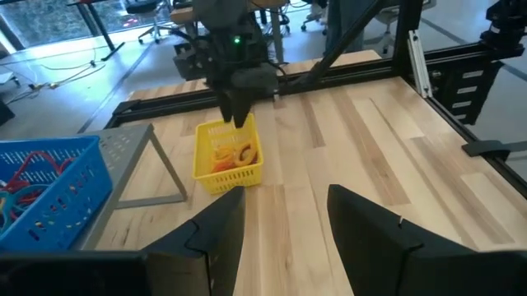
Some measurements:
In the image from the wrist camera, what shift lines the gripper up on the blue basket at <46, 228>? Measure in m. Answer in a sentence.
Answer:
It needs 0.173 meters to the left and 0.067 meters down.
How far should you strafe to line up with the yellow basket at <216, 132>? Measure in m. Tell me briefly.
Answer:
0.104 meters to the left, more or less.
How far in the gripper's pointing direction does the yellow basket at <216, 132> lie beyond the fingertips? Measure in m. Tell me briefly.
Answer:
Estimated 0.397 meters.
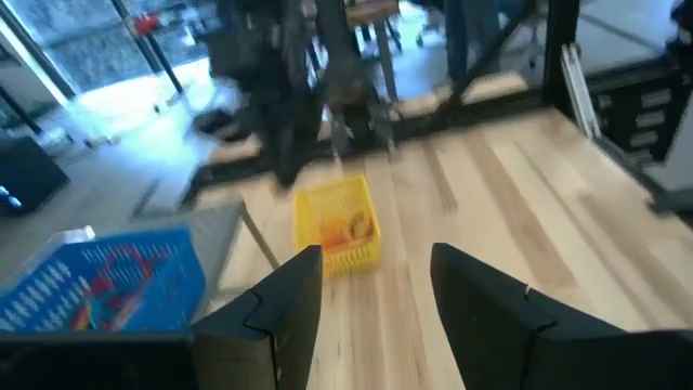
In the image from the wrist camera, what shift lines the gripper up on the blue basket at <119, 282>? Measure in m. Answer in a sentence.
Answer:
It needs 0.218 meters to the left and 0.123 meters down.
How far should you strafe to line up with the yellow basket at <340, 198>? Measure in m. Tell me briefly.
Answer:
0.024 meters to the left, more or less.
How far in the gripper's pointing direction does the yellow basket at <340, 198> lie beyond the fingertips? Measure in m. Tell me briefly.
Answer:
Estimated 0.402 meters.
